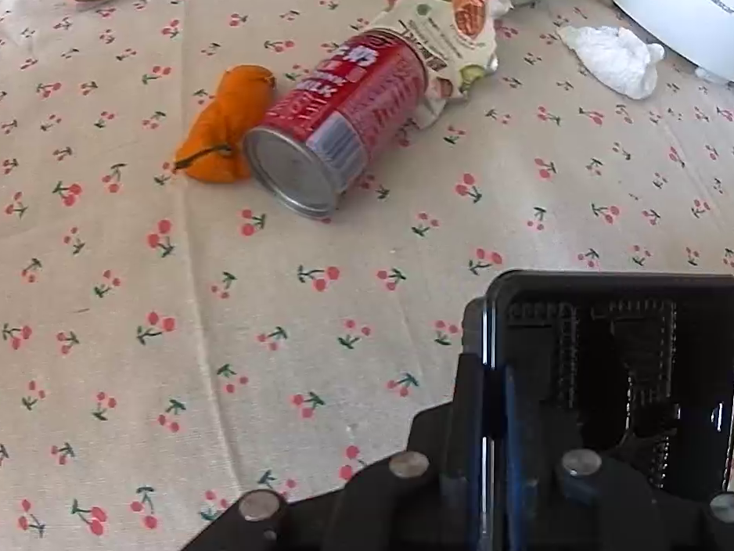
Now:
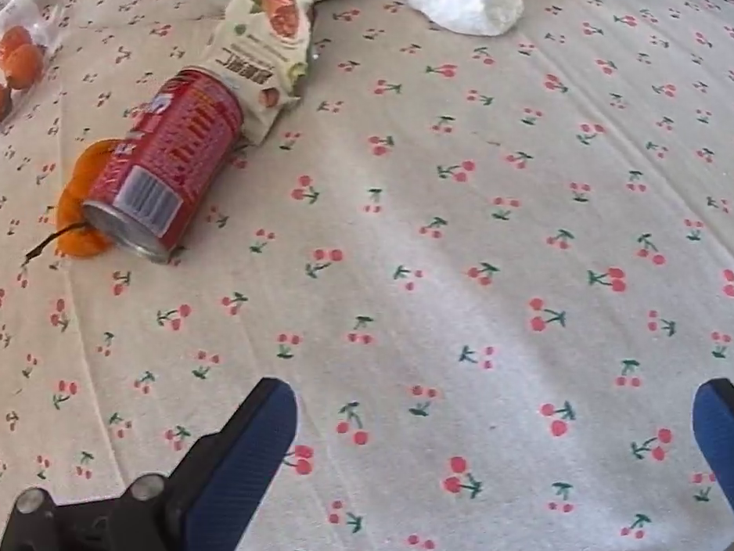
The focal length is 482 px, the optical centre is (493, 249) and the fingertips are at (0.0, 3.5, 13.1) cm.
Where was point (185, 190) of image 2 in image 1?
[372, 152]
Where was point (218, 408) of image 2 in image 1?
[363, 381]
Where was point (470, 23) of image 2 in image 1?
[623, 81]
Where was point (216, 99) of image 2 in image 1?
[415, 73]
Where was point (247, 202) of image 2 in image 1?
[409, 182]
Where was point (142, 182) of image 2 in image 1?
[340, 131]
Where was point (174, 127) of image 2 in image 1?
[377, 87]
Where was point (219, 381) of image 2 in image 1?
[368, 354]
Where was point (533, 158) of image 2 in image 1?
[661, 218]
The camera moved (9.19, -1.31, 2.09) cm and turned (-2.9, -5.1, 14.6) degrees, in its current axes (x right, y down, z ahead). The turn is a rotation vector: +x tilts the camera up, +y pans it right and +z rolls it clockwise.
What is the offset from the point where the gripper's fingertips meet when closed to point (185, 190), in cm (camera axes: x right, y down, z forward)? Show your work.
Match in image 1: (372, 152)
Lens distortion: too large to triangulate
Depth ≈ 18.1 cm
Right of the camera ≈ -13.6 cm
Down from the camera ≈ -2.6 cm
Offset = (right, down, depth) - fingertips = (-13.6, -2.6, 18.1) - (0.0, 3.5, 13.1) = (-13.6, -6.1, 5.0) cm
Between the fingers? no
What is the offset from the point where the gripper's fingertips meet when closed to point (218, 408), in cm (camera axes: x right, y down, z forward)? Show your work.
Match in image 1: (363, 381)
Lens distortion: too large to triangulate
Depth ≈ 16.8 cm
Right of the camera ≈ -11.4 cm
Down from the camera ≈ 6.6 cm
Offset = (right, down, depth) - fingertips = (-11.4, 6.6, 16.8) - (0.0, 3.5, 13.1) = (-11.4, 3.1, 3.7) cm
Between the fingers? no
